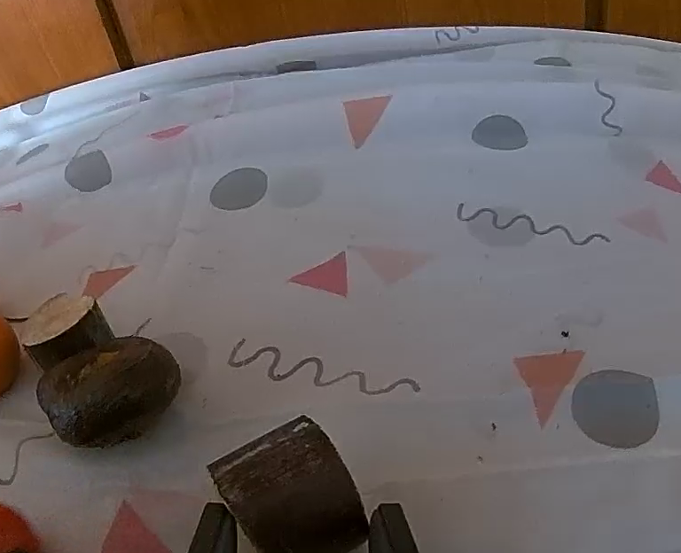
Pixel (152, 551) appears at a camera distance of 13.1 centimetres.
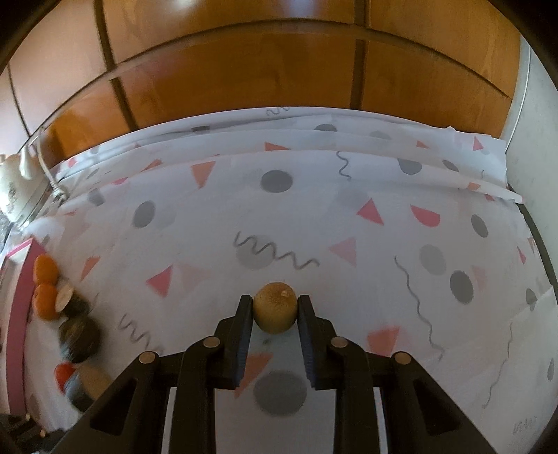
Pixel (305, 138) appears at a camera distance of 23.5 centimetres.
